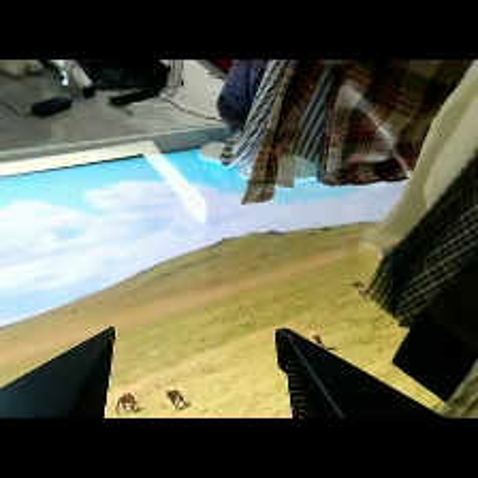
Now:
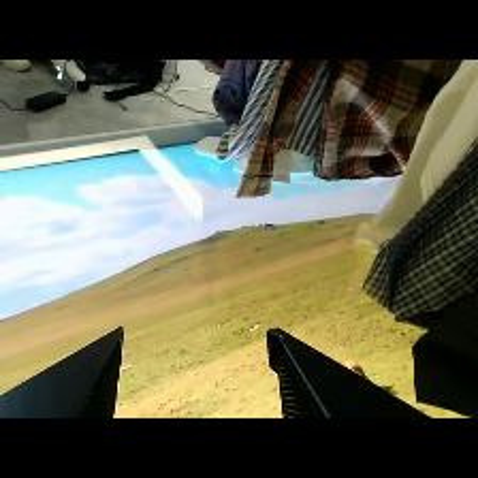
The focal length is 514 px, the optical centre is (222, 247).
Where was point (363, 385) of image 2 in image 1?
on the gripper
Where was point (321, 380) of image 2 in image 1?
on the gripper
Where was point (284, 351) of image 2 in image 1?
on the gripper
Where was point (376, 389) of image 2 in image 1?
on the gripper
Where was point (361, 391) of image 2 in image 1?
on the gripper
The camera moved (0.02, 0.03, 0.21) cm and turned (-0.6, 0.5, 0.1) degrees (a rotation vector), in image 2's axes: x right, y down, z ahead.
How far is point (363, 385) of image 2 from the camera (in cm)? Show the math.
Same point in image 1: it moves with the camera, so can't triangulate
Depth ~ 12.3 cm
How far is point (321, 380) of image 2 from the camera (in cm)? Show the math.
Same point in image 1: it moves with the camera, so can't triangulate
Depth ~ 12.8 cm
